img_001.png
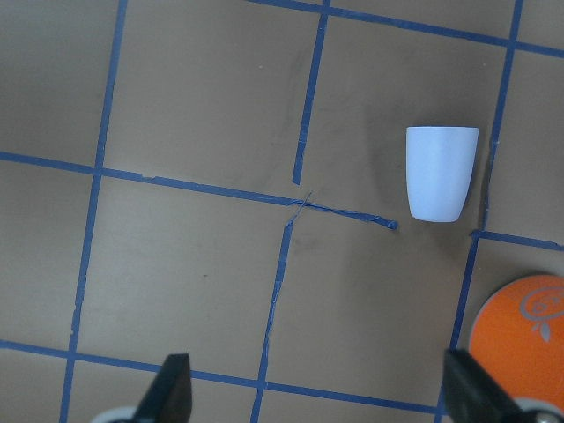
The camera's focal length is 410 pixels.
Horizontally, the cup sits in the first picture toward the right.
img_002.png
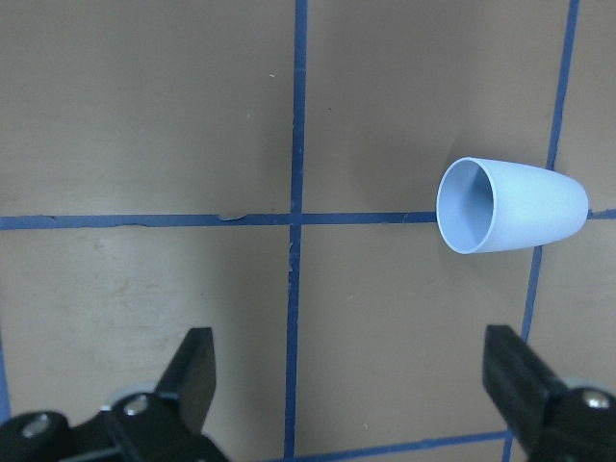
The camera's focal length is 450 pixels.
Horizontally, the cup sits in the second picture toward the right.
